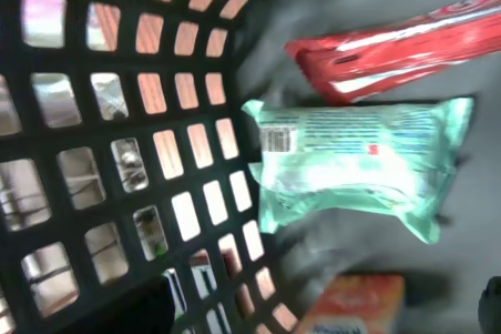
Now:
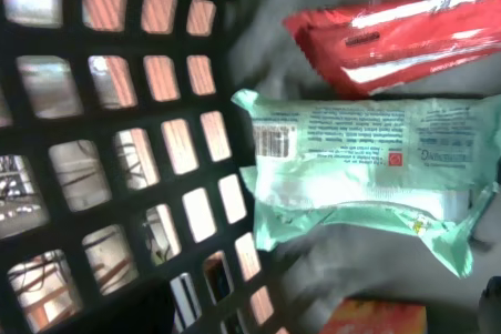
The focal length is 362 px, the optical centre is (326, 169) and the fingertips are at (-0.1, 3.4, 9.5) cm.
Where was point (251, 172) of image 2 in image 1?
[256, 167]
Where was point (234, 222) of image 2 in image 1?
[242, 210]
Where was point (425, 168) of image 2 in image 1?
[396, 155]
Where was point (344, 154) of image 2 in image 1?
[334, 147]
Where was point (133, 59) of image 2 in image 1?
[165, 75]
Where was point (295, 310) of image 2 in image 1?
[293, 288]
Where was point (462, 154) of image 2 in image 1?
[424, 144]
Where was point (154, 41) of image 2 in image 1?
[180, 61]
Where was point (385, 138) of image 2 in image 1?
[365, 133]
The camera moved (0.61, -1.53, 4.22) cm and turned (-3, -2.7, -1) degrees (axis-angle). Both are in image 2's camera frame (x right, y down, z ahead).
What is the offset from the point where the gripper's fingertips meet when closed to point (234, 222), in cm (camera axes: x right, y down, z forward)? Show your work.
Match in image 1: (242, 210)
Lens distortion: small
With the camera's turn undone = (242, 210) rotated by (3, 2.7, 1) degrees = (260, 189)
Disparity in y = 189 - 222 = -33 px
Pixels from centre = 189 - 169 = 20 px
Depth = (focal length · move down - pixels from centre · move ahead) / disparity = (362 · (-1.53) - 20 · 4.22) / (-33) = (-553.86 - 84.4) / (-33) = -638.26 / (-33) = 19.3 cm
Right of the camera = (x - centre x) · depth / focal length = (234 - 326) · 19.3 / 362 = -4.9 cm
Down from the camera = (y - centre y) · depth / focal length = (222 - 169) · 19.3 / 362 = 2.8 cm
From the fingertips = (right, down, depth) - fingertips = (-4.9, 2.8, 19.3) - (-0.1, 3.4, 9.5) = (-4.8, -0.6, 9.8) cm
Would closing now pinch that exact spot? no
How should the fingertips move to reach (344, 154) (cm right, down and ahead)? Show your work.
Match in image 1: (334, 147)
Lens distortion: small
With the camera's turn undone = (334, 147) rotated by (3, 2.7, 1) degrees = (352, 128)
Disparity in y = 128 - 154 = -26 px
Pixels from centre = 128 - 169 = -41 px
Depth = (focal length · move down - pixels from centre · move ahead) / disparity = (362 · (-1.53) - (-41) · 4.22) / (-26) = (-553.86 - (-173.02)) / (-26) = -380.84 / (-26) = 14.6 cm
Right of the camera = (x - centre x) · depth / focal length = (344 - 326) · 14.6 / 362 = 0.7 cm
Down from the camera = (y - centre y) · depth / focal length = (154 - 169) · 14.6 / 362 = -0.6 cm
From the fingertips = (right, down, depth) - fingertips = (0.7, -0.6, 14.6) - (-0.1, 3.4, 9.5) = (0.8, -4.0, 5.1) cm
Would closing now pinch that exact spot? no
